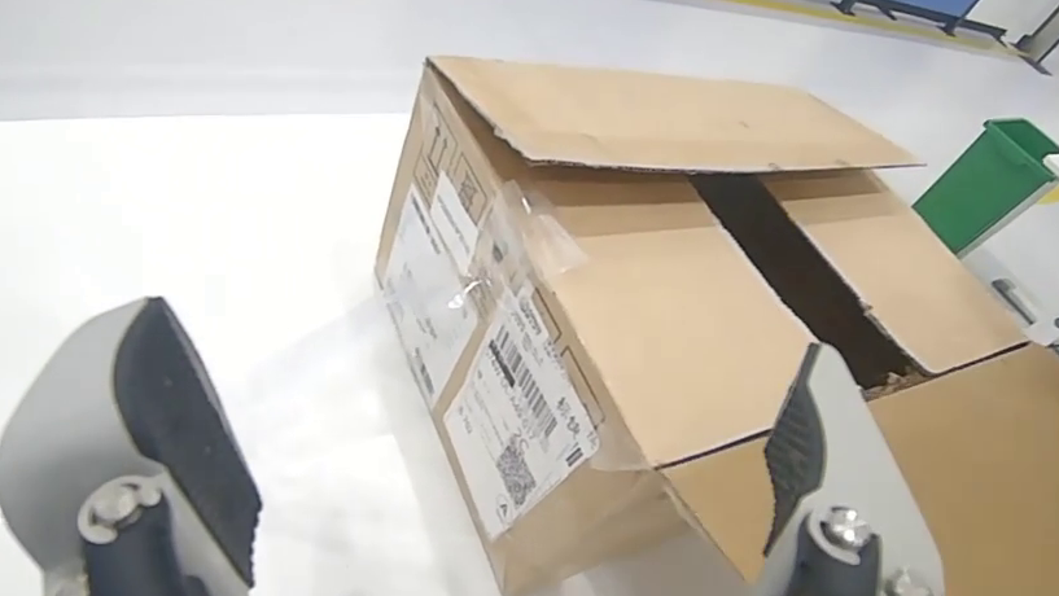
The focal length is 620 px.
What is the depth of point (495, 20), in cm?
221.7
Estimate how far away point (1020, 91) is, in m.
3.951
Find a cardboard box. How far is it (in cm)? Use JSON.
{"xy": [609, 261], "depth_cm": 26.7}
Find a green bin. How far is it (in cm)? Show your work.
Pixel: (1001, 171)
Edge pixels: (962, 154), (1019, 211)
Span in pixels = √((1019 − 962)² + (211 − 154)²) = 81 px
Physical span ≈ 22.9 cm
Distance from the camera = focal length × physical span / span in pixels = 620 × 22.9 / 81 = 175.3 cm
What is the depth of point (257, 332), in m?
0.379
